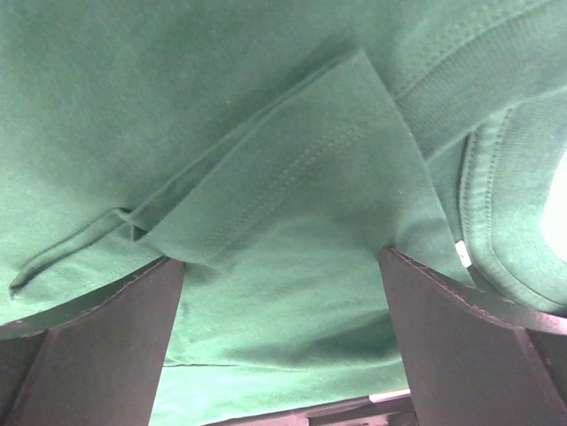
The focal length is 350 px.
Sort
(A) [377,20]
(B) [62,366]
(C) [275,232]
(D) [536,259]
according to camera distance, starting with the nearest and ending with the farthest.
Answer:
(B) [62,366] < (A) [377,20] < (C) [275,232] < (D) [536,259]

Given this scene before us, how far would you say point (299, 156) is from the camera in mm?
120

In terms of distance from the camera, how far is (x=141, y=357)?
108 millimetres

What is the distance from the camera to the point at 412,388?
0.389 ft

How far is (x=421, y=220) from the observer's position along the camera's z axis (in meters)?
0.136

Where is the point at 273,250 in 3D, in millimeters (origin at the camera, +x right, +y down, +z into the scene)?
(-6, 13, 148)

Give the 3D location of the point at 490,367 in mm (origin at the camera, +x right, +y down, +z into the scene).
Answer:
(43, 31, 72)

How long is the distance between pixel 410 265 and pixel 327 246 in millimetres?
38

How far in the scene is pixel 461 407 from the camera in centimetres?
8.5

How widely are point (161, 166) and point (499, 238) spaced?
6.10 inches

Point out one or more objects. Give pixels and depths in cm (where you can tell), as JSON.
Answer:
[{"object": "ribbed collar", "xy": [496, 169], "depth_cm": 14.0}, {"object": "small white neck label", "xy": [463, 255]}]

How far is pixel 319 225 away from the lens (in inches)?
5.52

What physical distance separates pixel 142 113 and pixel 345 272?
10.4 cm

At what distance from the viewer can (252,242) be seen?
0.145 meters

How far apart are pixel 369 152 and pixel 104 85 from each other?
0.087 m

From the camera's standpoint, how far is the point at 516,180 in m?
0.145

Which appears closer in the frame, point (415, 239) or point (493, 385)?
point (493, 385)

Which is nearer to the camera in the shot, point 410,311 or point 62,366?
point 62,366
